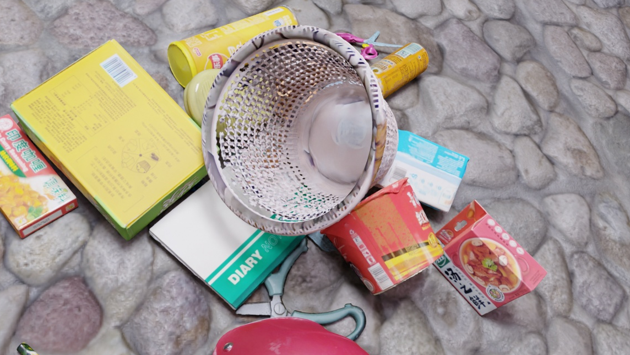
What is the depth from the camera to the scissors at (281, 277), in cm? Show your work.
Edge pixels: (236, 309), (359, 336)
Real size across the line of sight: about 16.2 cm
Size in pixels = sqrt((359 - 236)^2 + (336 - 309)^2) = 126 px
Focal length: about 510 px
Depth = focal length * real size / size in pixels = 510 * 16.2 / 126 = 65.6 cm
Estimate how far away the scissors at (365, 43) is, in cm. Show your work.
Edge pixels: (336, 33), (401, 46)
Real size across the line of sight: about 12.0 cm
Size in pixels = sqrt((401 - 336)^2 + (46 - 33)^2) = 66 px
Depth = focal length * real size / size in pixels = 510 * 12.0 / 66 = 92.7 cm
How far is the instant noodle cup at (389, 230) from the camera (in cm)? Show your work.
Edge pixels: (344, 259), (424, 211)
Real size across the line of sight: about 12.2 cm
Size in pixels = sqrt((424 - 344)^2 + (259 - 211)^2) = 93 px
Depth = focal length * real size / size in pixels = 510 * 12.2 / 93 = 66.9 cm
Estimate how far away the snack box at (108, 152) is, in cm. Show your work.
Edge pixels: (59, 71), (179, 198)
Real size across the line of sight: about 22.3 cm
Size in pixels = sqrt((179 - 59)^2 + (198 - 71)^2) = 175 px
Depth = focal length * real size / size in pixels = 510 * 22.3 / 175 = 65.0 cm
